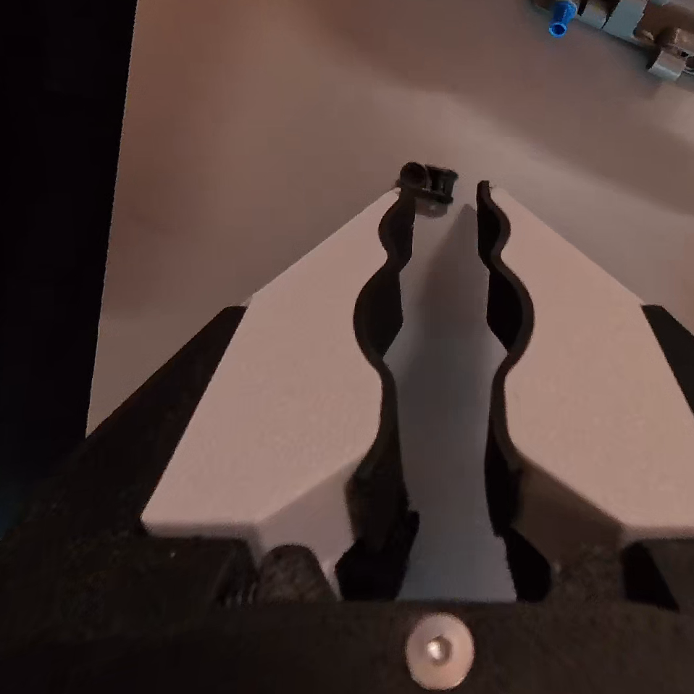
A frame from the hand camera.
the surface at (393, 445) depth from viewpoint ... 7.7 cm.
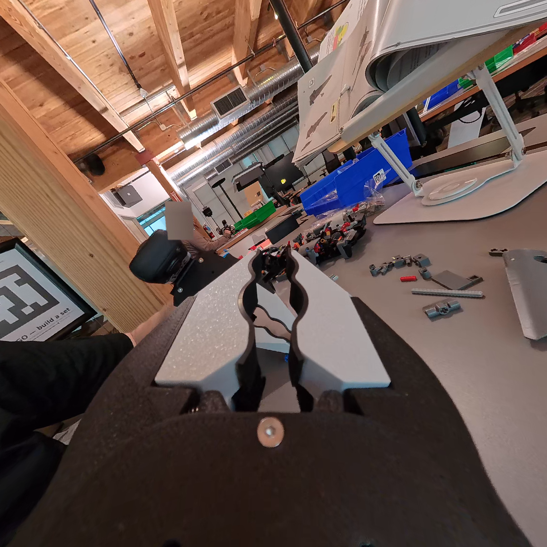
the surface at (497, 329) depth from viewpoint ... 15.5 cm.
